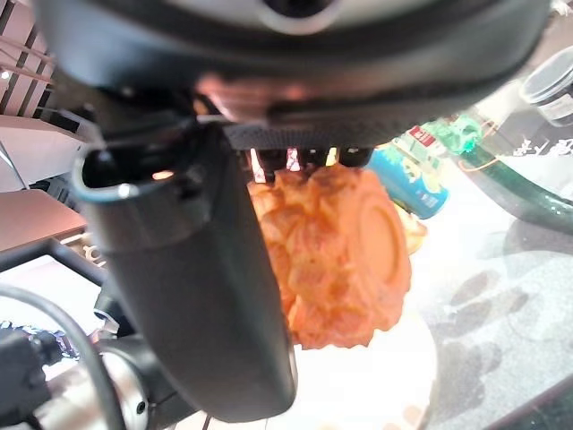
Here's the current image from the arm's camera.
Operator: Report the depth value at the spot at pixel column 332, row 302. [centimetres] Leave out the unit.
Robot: 10.0
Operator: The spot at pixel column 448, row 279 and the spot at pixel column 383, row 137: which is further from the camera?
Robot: spot at pixel column 448, row 279
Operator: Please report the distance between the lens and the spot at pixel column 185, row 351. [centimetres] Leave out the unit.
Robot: 7.4
